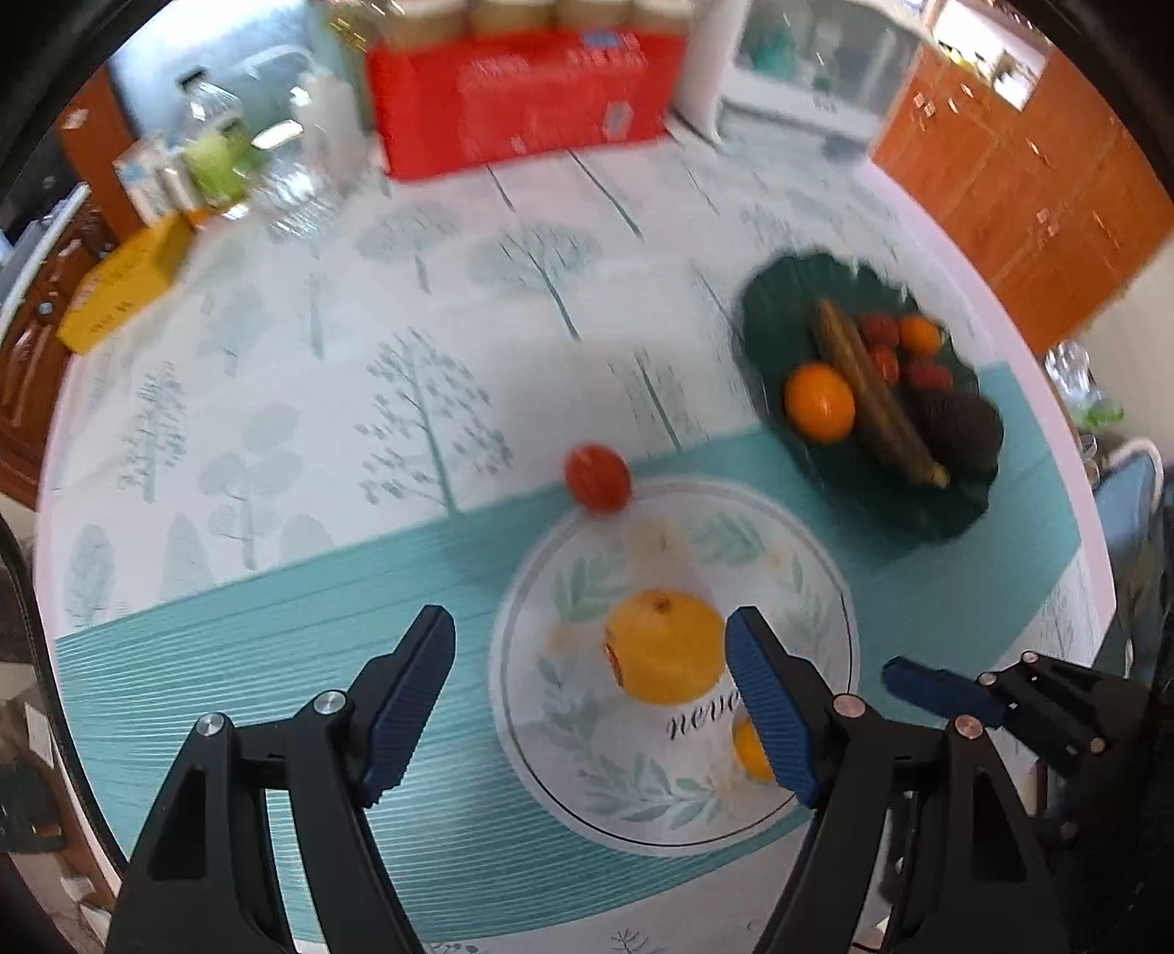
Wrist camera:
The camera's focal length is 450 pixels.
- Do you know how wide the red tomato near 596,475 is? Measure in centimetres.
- 3.2 cm
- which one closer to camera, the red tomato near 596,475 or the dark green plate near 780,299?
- the red tomato
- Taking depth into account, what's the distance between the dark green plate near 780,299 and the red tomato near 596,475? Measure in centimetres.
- 19.5 cm
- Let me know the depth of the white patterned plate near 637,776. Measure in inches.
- 7.4 in
